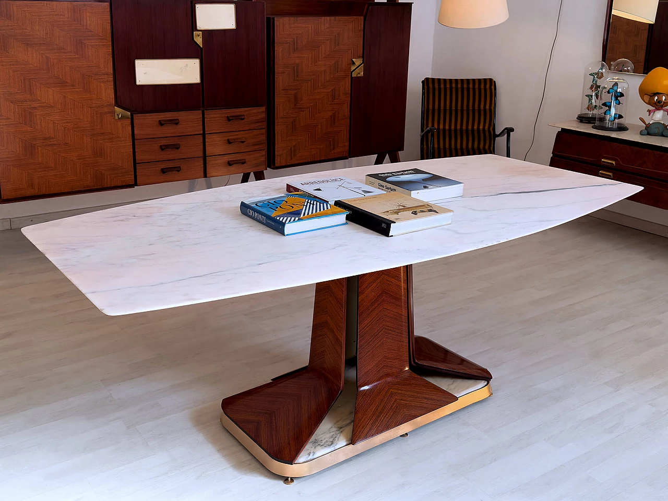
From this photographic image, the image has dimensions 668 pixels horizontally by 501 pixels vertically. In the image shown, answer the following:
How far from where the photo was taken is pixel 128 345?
8.55ft

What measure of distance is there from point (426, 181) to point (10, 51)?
221 cm

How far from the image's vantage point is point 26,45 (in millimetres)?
3168

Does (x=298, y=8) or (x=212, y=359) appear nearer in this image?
(x=212, y=359)

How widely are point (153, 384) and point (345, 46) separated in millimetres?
2597

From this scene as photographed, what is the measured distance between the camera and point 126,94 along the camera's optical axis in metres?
3.47

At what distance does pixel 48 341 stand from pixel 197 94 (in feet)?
5.47

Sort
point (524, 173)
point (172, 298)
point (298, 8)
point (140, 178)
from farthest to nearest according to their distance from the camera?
point (298, 8) > point (140, 178) > point (524, 173) > point (172, 298)

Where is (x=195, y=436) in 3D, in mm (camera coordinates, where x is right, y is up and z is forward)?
(-432, -581, 2053)

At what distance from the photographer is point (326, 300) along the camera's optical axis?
2055 millimetres

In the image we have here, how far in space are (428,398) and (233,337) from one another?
3.05 feet

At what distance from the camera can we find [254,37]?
376cm

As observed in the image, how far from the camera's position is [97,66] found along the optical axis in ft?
11.1

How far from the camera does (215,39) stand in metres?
3.64

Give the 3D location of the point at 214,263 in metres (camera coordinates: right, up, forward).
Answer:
(-0.28, -0.03, 1.54)

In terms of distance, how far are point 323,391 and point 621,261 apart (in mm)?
2294

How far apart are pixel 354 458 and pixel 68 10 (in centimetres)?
259

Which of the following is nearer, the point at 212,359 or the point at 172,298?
the point at 172,298

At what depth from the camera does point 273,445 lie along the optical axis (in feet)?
6.27

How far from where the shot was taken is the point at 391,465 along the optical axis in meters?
1.94

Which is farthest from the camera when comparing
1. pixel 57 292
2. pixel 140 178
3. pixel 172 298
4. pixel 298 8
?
pixel 298 8

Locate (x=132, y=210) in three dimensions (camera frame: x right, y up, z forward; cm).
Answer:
(-60, 12, 196)

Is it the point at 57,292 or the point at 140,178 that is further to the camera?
the point at 140,178
